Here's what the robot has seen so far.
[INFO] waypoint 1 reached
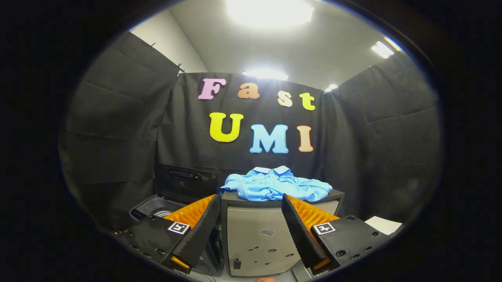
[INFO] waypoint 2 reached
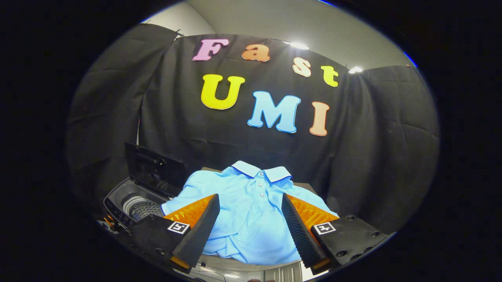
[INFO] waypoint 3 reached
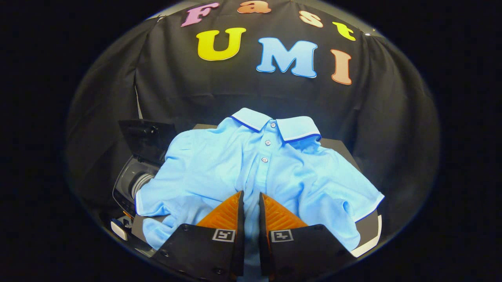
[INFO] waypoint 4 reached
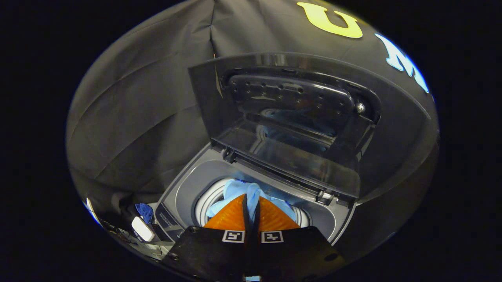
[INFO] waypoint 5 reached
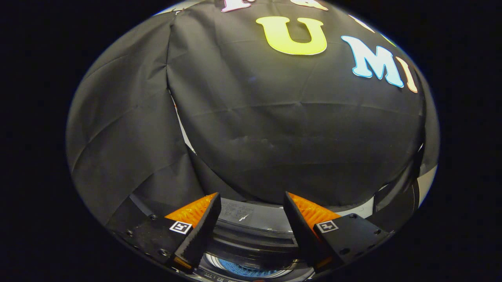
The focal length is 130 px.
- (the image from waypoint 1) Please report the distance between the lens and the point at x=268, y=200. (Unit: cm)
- 26.7 cm.
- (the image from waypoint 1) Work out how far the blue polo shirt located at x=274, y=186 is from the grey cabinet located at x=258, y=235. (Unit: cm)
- 18.1 cm.
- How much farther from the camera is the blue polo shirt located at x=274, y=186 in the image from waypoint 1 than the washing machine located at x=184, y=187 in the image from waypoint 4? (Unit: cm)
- 7.7 cm.
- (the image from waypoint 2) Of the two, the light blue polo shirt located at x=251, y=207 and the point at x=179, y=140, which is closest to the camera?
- The light blue polo shirt located at x=251, y=207.
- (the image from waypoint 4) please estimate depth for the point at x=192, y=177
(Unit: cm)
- 26.0 cm.
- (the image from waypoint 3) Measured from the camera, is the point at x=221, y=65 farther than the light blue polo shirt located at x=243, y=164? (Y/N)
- Y.
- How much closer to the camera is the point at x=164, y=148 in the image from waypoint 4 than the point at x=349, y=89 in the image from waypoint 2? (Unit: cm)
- 24.7 cm.
